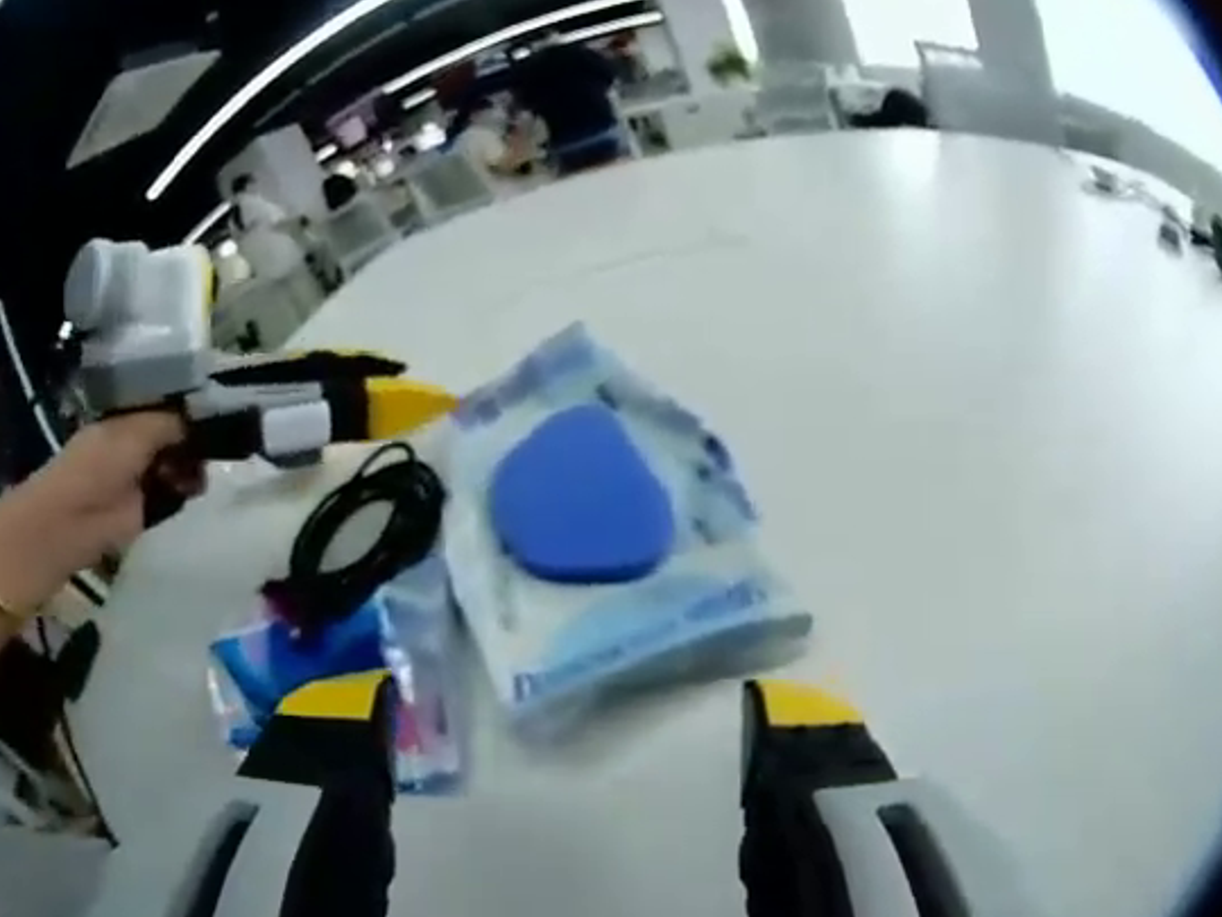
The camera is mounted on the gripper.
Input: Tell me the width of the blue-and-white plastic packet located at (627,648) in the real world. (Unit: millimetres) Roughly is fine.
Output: 129mm
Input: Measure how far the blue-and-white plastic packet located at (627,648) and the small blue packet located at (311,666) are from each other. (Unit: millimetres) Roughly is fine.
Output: 143mm
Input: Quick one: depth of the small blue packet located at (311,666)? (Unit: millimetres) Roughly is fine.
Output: 182mm
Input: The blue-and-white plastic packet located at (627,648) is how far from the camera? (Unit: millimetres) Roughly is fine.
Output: 140mm
